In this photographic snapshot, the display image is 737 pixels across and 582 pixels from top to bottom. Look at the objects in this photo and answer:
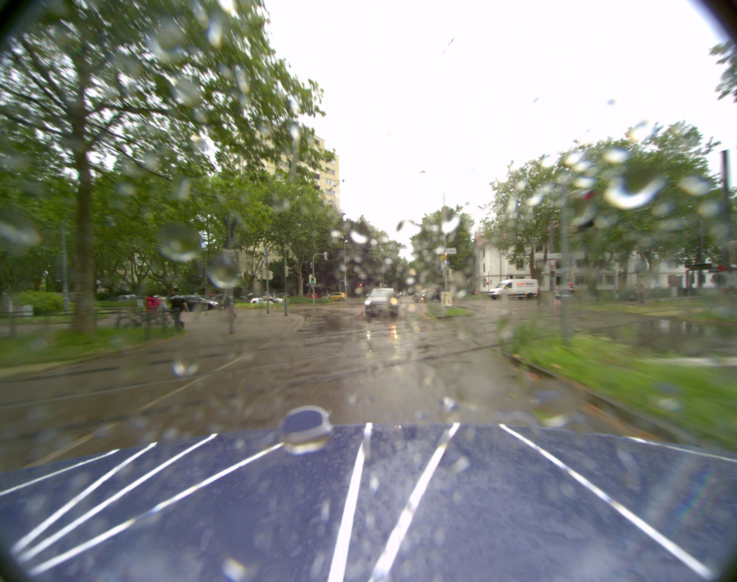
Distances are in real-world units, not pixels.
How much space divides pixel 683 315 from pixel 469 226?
55.7 m

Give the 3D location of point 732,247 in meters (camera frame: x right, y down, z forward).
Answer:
(46.97, -5.97, 33.52)

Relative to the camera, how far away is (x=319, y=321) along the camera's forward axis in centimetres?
1377

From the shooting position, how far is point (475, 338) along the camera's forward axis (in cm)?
793

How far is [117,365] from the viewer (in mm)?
6352

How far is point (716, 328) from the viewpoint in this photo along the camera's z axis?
33.6 feet

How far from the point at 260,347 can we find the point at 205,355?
4.69 feet

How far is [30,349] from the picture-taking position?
7107mm

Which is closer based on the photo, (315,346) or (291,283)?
(315,346)

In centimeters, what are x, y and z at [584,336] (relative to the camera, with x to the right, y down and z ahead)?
(438, 87, 528)

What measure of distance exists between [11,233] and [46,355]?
22.8 meters

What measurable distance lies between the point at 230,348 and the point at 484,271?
52.9 meters

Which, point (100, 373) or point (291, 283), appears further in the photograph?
point (291, 283)

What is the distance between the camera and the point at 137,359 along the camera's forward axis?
6846mm

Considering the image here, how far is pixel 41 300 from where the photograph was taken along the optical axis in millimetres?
16831

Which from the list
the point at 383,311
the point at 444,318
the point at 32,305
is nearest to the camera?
the point at 444,318

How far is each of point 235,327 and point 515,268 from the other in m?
48.2

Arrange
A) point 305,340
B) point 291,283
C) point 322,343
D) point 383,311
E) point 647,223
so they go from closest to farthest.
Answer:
point 322,343 → point 305,340 → point 383,311 → point 647,223 → point 291,283

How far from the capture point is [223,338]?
950 cm

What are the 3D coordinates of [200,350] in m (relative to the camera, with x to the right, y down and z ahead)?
(-4.98, 1.67, 7.62)

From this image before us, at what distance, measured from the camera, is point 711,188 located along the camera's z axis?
23.7 metres

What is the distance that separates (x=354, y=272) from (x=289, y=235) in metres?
17.7

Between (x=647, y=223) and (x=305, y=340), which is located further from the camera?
(x=647, y=223)
